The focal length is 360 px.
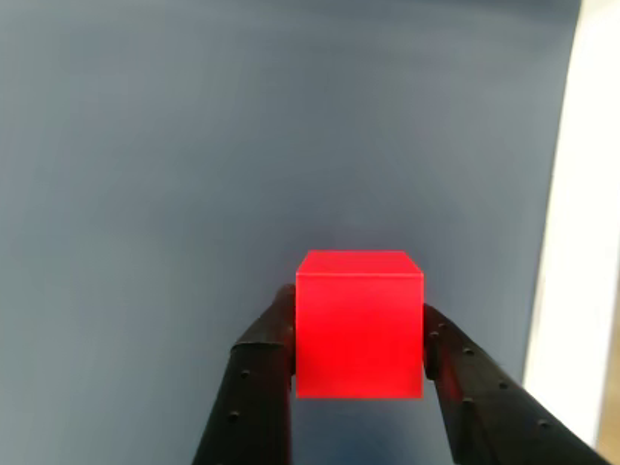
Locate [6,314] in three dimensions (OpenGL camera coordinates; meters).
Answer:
(-0.155, -0.041, -0.208)

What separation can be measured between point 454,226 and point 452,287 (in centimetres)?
3.2

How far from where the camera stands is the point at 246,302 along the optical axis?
7.84 inches

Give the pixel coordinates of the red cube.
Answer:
[359,323]

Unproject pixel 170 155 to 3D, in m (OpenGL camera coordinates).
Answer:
(-0.074, 0.042, -0.202)

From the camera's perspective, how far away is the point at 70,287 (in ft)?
0.675

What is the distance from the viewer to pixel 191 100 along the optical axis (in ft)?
0.658

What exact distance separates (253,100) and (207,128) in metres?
0.029

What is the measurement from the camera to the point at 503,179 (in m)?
0.187

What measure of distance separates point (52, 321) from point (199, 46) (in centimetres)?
16.4

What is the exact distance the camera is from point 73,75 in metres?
0.205

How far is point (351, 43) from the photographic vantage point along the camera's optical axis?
193 millimetres

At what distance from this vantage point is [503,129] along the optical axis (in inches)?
7.34

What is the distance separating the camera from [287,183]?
0.646 feet

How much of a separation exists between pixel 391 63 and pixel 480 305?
0.457 feet
